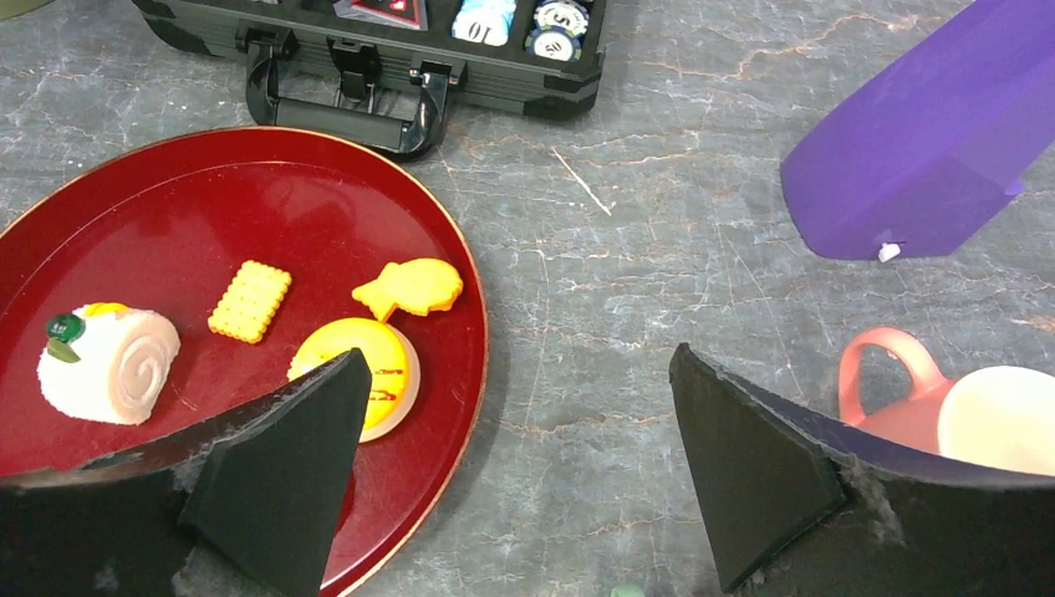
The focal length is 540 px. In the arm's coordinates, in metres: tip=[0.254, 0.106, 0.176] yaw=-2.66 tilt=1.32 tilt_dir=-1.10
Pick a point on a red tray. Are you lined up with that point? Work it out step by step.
Red tray: at (273, 195)
Going straight down, the gripper lands at: (507, 455)
Error right in the image ≈ -0.159 m
Error up in the image ≈ 0.166 m
Image right, in the arm's axes = (cos(yaw), sin(yaw)) = (cos(-2.66), sin(-2.66)) = (-0.886, -0.463)
Image up, in the arm's axes = (-sin(yaw), cos(yaw)) = (0.463, -0.886)
Move = error right × image right + error up × image up = -0.159 × (-0.886, -0.463) + 0.166 × (0.463, -0.886) = (0.218, -0.073) m
Target = tip + move = (0.254, 0.106) + (0.218, -0.073) = (0.472, 0.033) m
Distance to move = √(0.218² + (-0.073)²) = 0.230 m
Lined up (within 0.02 m)? 0.230 ≥ 0.02, so no
